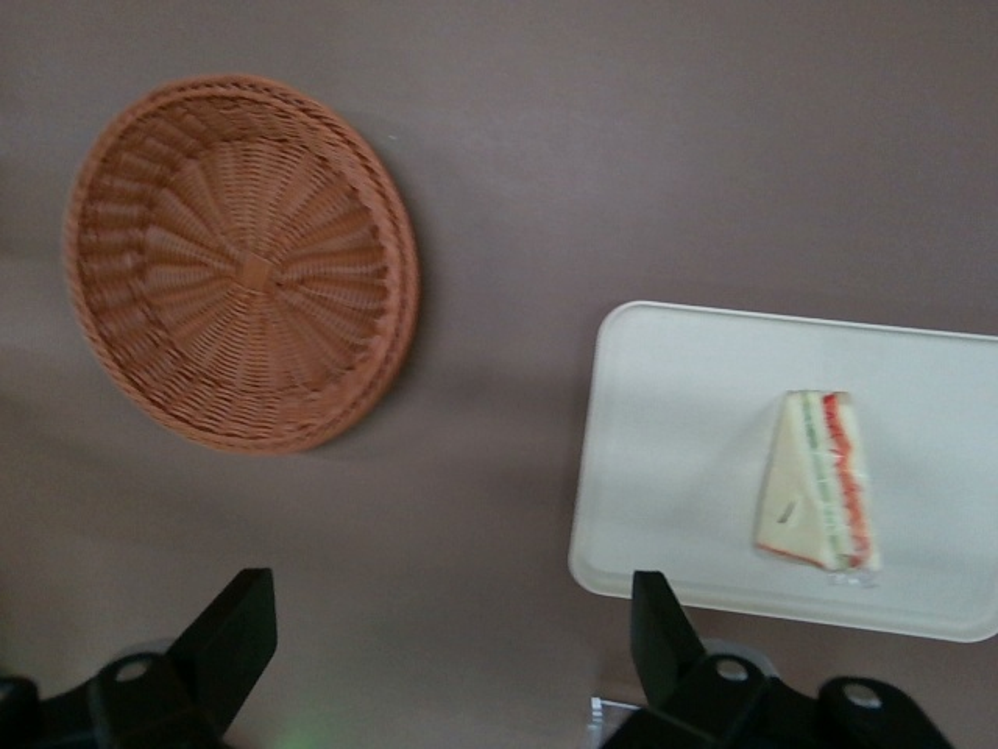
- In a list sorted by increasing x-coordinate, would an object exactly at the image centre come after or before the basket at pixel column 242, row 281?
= after
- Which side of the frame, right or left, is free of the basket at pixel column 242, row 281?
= right
